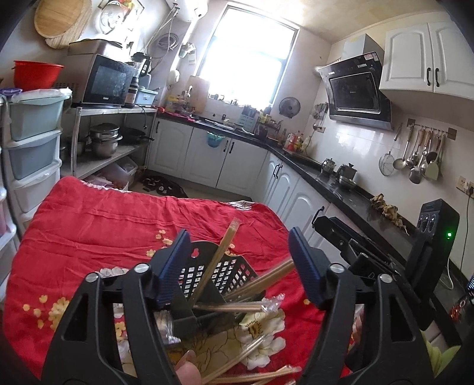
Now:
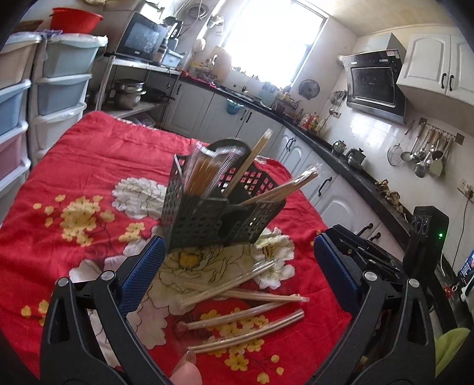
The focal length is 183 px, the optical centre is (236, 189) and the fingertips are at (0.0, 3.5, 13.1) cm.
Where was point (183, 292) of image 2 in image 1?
out of view
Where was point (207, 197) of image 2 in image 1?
[175, 313]
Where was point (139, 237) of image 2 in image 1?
[122, 338]
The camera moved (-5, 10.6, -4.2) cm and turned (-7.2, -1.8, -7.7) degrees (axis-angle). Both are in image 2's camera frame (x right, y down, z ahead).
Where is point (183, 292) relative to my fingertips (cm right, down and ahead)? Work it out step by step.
In image 1: out of view, so can't triangulate
Depth by eye ≈ 20.3 cm
Right of the camera ≈ -6.9 cm
Down from the camera ≈ 13.5 cm
Offset = (right, down, depth) − fingertips = (-6.9, 13.5, 20.3) − (0.0, 3.5, 13.1) = (-6.9, 10.0, 7.2) cm
Would closing now pinch that exact spot? no
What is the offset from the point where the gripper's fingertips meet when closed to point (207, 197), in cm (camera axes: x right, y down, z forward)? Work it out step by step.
In image 1: (175, 313)
Lens distortion: too large to triangulate
Depth by eye ≈ 21.8 cm
Right of the camera = (x − centre x) × depth / focal length = (207 − 236) × 21.8 / 183 = -3.5 cm
Down from the camera = (y − centre y) × depth / focal length = (197 − 189) × 21.8 / 183 = 1.0 cm
Offset = (right, down, depth) − fingertips = (-3.5, 1.0, 21.8) − (0.0, 3.5, 13.1) = (-3.5, -2.5, 8.7) cm
Would closing now pinch that exact spot? no
